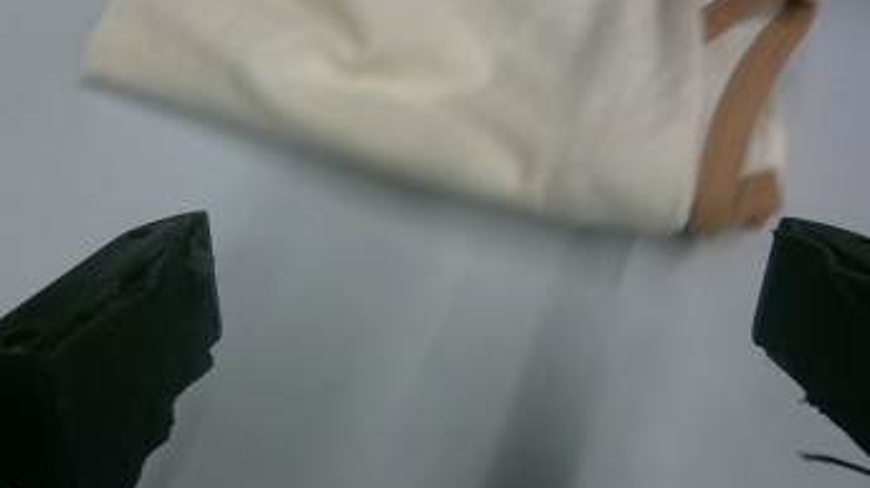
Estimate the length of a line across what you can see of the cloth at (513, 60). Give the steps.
Physical span ≈ 24.6 cm
Opposite edges: (103, 15), (774, 89)
Span in the image = sqrt((774 - 103)^2 + (89 - 15)^2) = 675 px
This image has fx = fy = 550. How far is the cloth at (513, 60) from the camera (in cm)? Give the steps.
Distance = focal length * physical span / span in the image = 550 * 24.6 / 675 = 20.0 cm
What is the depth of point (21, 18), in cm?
21.9
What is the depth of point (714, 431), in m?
0.142
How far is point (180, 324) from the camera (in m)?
0.076
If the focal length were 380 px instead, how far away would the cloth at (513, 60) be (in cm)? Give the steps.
Distance = focal length * physical span / span in the image = 380 * 24.6 / 675 = 13.8 cm
